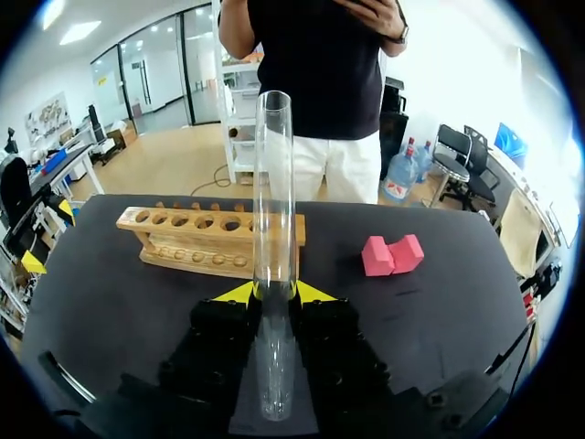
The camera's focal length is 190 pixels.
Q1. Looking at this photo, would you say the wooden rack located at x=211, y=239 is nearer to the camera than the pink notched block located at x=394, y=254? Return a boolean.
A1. true

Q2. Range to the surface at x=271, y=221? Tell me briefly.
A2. About 0.10 metres.

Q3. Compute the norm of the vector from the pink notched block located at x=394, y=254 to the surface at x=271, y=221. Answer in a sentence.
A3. It's about 0.23 metres.

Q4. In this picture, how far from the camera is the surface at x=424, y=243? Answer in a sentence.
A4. I'd estimate 0.27 metres.

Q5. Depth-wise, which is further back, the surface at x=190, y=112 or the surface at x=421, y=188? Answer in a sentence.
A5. The more distant is the surface at x=190, y=112.

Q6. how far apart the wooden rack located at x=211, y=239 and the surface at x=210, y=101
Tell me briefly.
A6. Estimated: 3.47 metres.

